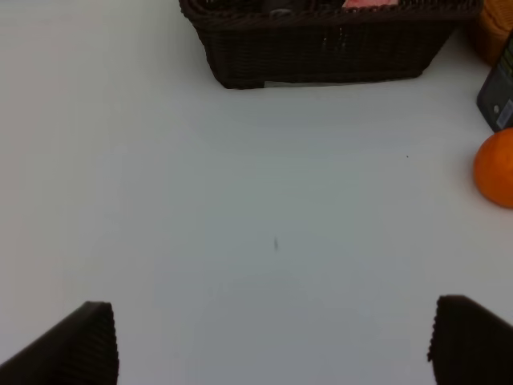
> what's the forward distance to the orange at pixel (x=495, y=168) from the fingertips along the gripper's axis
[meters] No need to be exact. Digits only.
0.31
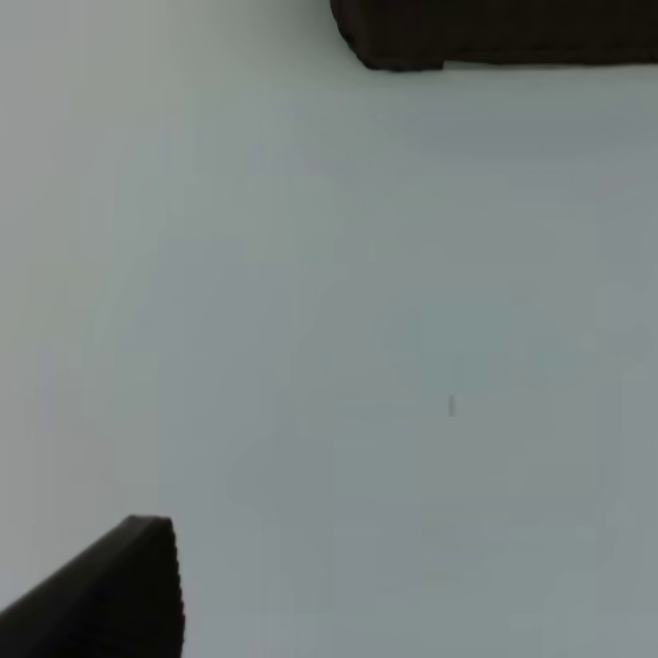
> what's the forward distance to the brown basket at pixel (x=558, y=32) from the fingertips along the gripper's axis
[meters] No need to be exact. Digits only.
0.37
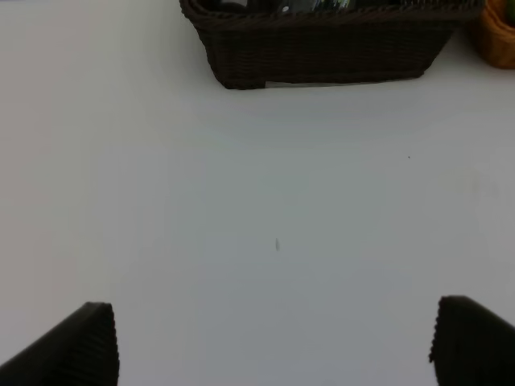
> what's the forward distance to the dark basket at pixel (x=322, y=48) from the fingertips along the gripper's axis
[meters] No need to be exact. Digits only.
0.42
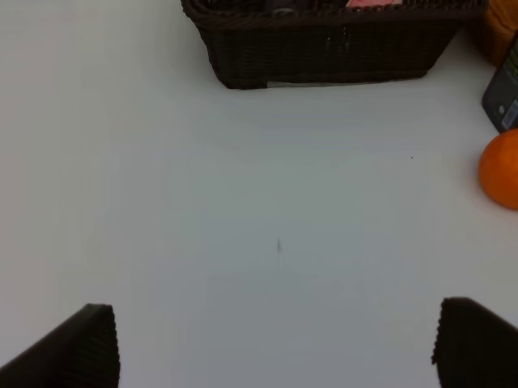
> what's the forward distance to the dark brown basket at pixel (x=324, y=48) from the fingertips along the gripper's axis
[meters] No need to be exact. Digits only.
0.42
